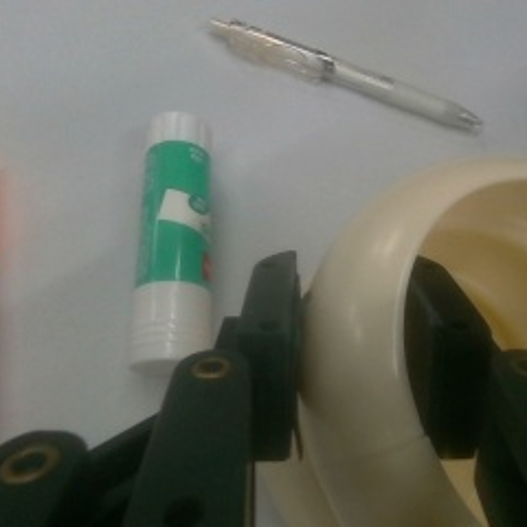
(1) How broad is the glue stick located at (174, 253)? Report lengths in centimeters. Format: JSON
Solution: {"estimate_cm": 2.3}
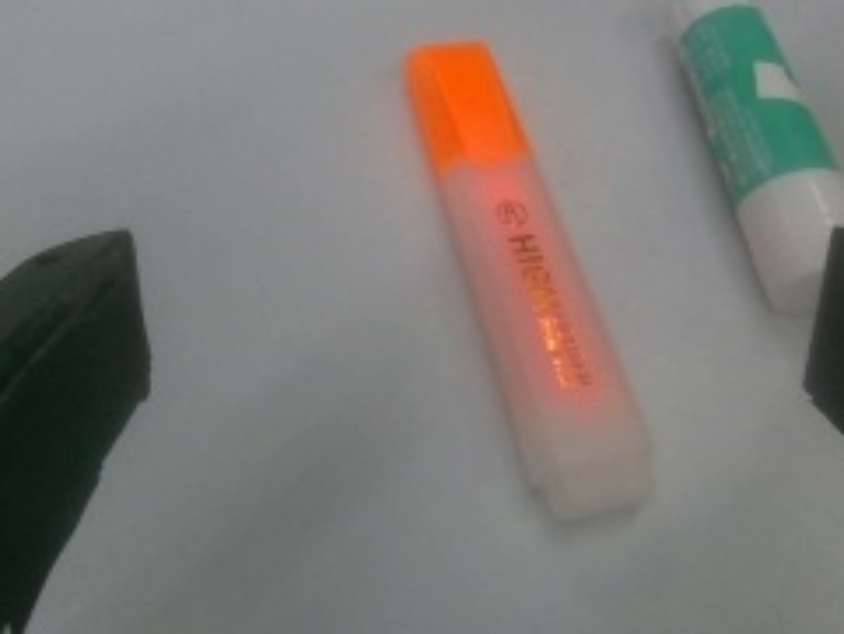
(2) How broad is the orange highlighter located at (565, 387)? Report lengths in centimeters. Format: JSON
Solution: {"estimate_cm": 2.5}
